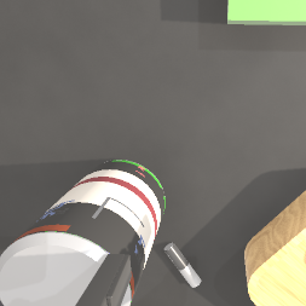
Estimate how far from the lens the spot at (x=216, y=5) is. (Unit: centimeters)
23.4 cm from the camera.
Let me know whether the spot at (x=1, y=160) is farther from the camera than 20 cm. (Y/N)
Y
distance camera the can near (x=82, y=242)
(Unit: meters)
Somewhere near 0.161 m.
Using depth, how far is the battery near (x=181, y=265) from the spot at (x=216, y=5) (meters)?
Just about 0.196 m.
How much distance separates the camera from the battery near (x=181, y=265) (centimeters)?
It's 28.0 cm away.
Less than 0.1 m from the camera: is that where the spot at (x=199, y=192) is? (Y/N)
N
